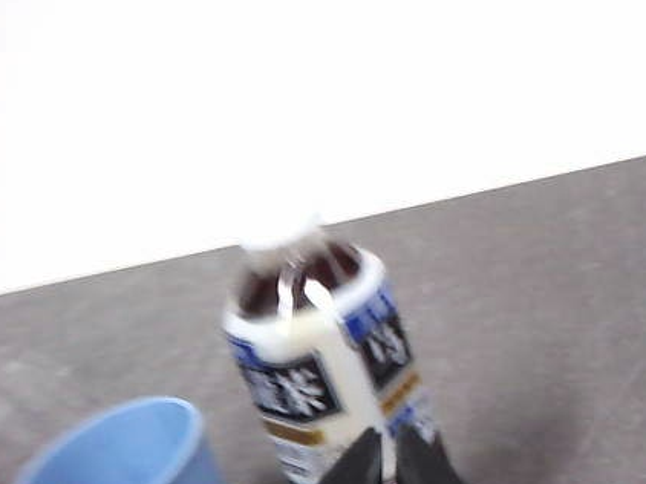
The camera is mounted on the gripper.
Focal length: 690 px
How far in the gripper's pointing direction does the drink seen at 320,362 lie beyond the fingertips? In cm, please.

9.8 centimeters

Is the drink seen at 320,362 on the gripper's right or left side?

left

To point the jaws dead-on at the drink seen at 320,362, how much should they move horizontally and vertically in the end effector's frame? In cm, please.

2.2 centimeters left / 3.4 centimeters down

